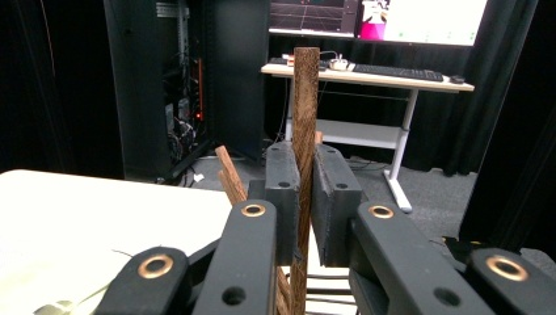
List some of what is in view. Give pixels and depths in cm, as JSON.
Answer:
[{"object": "wooden chopstick", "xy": [304, 99], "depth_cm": 9.4}]

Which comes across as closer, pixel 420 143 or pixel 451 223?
pixel 451 223

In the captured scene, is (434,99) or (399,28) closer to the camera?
(399,28)

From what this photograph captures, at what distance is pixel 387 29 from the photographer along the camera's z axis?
1548 mm

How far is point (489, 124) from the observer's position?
1906 millimetres

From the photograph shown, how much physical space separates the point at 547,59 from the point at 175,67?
1.822 meters

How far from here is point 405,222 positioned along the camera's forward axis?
68 mm

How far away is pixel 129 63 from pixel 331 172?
1569 mm

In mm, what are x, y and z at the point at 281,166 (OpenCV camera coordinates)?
(1, 3, 91)

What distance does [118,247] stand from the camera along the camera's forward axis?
0.418 metres

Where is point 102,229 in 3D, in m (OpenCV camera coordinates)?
(-0.277, 0.114, 0.451)

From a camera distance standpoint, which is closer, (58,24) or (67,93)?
(58,24)

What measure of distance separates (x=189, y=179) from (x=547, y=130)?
173.8 cm

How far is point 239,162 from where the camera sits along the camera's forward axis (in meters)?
2.072

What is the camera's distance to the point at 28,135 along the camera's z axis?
1.258 metres

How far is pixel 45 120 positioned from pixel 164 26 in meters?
0.830

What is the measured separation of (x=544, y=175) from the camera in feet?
3.380

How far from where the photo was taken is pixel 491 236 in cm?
122.8
